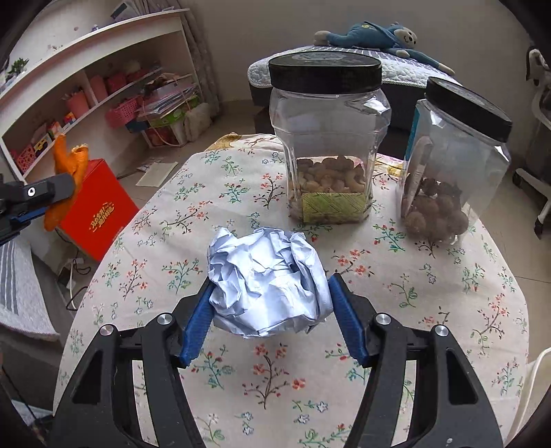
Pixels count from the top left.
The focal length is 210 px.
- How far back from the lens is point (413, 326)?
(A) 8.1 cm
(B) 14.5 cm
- (B)
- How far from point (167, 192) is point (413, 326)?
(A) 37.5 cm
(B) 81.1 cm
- (A)
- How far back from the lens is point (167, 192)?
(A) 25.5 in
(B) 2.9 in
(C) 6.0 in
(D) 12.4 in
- (D)
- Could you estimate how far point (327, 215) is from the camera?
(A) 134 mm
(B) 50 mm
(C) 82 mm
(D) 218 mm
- (D)
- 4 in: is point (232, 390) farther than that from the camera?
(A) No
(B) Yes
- (B)
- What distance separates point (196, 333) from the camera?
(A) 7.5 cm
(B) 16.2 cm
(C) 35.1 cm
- (A)
